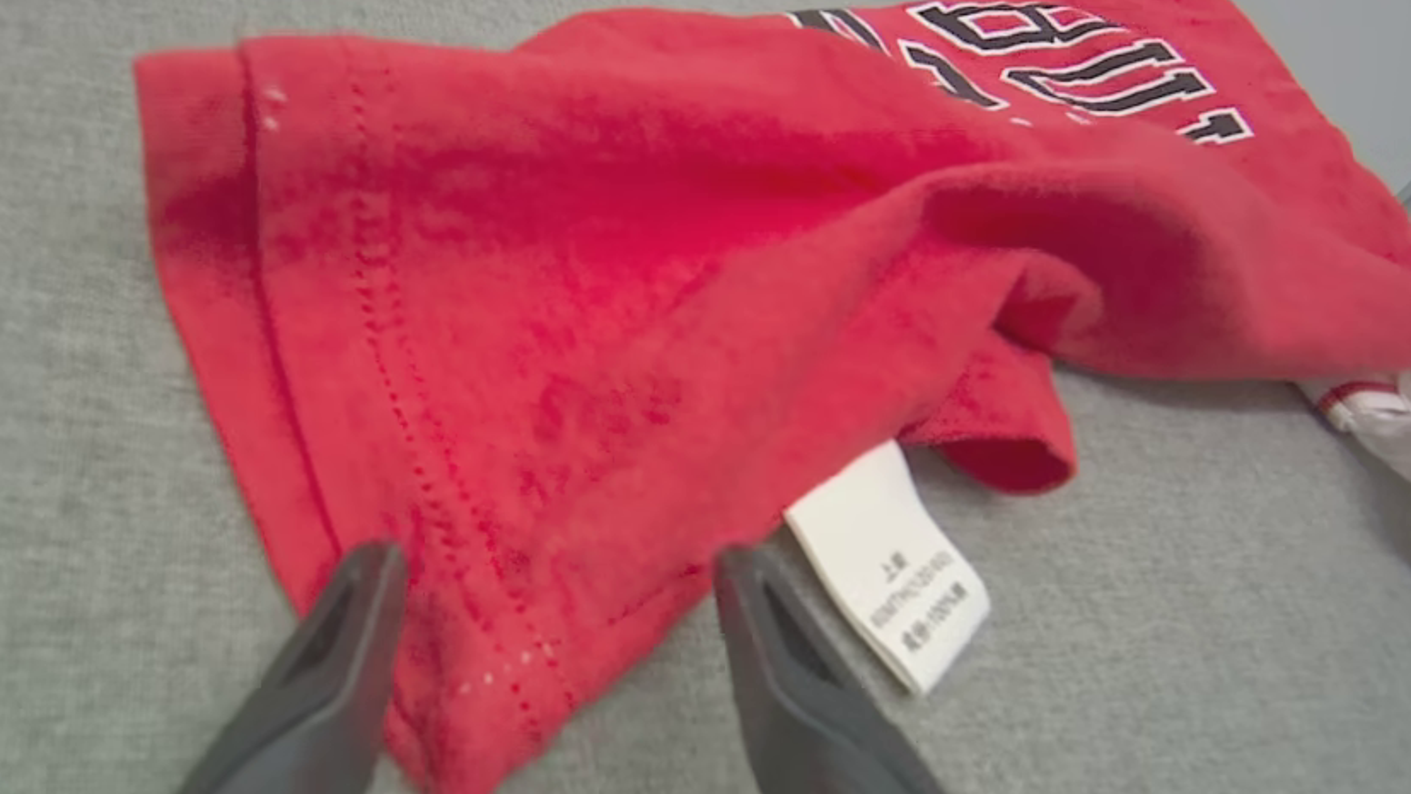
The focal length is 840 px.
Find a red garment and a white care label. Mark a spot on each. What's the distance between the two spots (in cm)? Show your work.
Red garment: pixel (584, 270), depth ≈ 13.2 cm
White care label: pixel (903, 583), depth ≈ 12.1 cm
Offset across the image ≈ 6.6 cm
Depth offset = 13.2 - 12.1 = 1.1 cm
Straight-line distance = √(offset across the image² + depth offset²) = √(6.6² + 1.1²) = 6.7 cm
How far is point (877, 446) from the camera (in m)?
0.131
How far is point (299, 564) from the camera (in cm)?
9.9
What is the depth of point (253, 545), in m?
0.099
